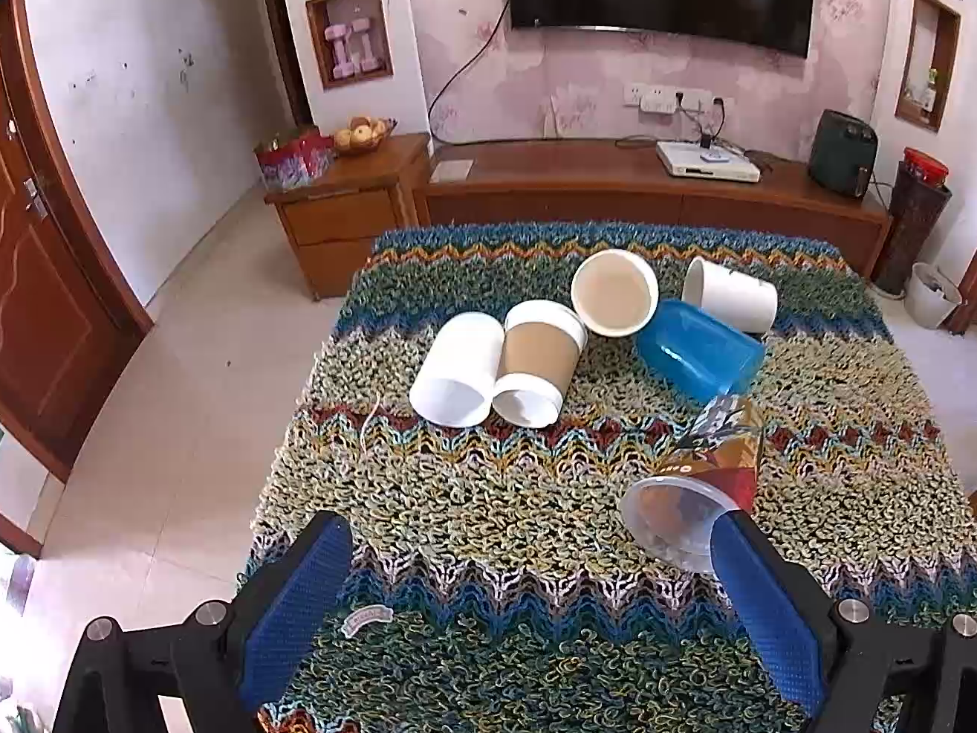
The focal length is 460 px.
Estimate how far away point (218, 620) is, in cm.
6.3
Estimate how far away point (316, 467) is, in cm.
35.6
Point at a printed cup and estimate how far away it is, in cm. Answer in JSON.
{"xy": [704, 486], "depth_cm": 24.1}
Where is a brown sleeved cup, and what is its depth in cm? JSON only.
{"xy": [537, 367], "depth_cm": 33.8}
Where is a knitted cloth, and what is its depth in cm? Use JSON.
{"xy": [526, 694], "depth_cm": 24.0}
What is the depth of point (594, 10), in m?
1.10
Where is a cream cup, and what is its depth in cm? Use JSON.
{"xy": [615, 294], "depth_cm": 36.9}
